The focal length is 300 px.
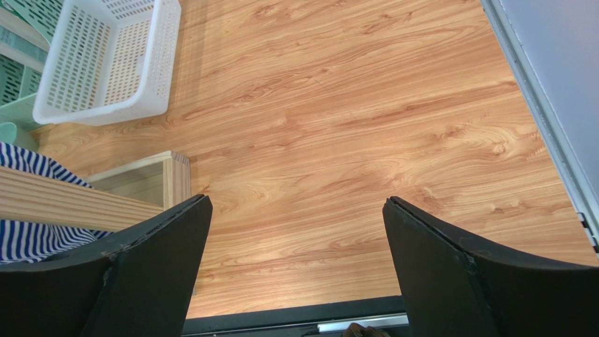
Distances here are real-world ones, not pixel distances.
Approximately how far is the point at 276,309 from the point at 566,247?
0.371m

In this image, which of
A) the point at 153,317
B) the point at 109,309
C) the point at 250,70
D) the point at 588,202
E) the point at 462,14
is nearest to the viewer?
the point at 109,309

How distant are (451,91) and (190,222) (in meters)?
0.443

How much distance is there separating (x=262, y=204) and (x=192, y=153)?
0.176 m

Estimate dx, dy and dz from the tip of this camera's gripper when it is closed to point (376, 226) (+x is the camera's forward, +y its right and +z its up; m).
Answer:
(0.272, 0.114, -0.066)

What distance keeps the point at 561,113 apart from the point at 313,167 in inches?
13.11

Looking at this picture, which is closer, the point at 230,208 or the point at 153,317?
the point at 153,317

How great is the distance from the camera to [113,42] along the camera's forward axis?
715 mm

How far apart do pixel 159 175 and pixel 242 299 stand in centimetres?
26.8

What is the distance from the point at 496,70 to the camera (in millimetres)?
433

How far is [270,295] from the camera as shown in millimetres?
439

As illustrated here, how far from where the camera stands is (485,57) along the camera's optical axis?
0.443 m

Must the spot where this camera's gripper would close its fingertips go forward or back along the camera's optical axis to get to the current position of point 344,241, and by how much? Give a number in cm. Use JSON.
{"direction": "forward", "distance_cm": 28.0}

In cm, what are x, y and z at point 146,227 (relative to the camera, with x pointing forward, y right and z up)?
(9.9, -4.9, -2.0)

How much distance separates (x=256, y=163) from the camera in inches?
20.07

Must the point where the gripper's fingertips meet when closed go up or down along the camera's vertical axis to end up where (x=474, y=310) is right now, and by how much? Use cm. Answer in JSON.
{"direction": "down", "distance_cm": 1.7}

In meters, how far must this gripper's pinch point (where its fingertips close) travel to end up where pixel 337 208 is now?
0.306

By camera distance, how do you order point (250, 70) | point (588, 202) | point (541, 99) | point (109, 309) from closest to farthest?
point (109, 309) → point (588, 202) → point (541, 99) → point (250, 70)

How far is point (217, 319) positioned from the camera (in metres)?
0.454

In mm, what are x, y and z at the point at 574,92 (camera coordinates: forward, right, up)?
(367, 344, 92)

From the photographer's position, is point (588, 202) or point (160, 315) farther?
point (588, 202)

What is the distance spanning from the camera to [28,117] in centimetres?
67.4

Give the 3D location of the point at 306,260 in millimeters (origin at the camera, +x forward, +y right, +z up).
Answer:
(438, 16, -135)

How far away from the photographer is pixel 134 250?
8.3 cm

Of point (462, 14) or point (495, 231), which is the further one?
point (462, 14)

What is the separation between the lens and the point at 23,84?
0.638 meters

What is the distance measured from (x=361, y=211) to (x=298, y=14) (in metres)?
0.393
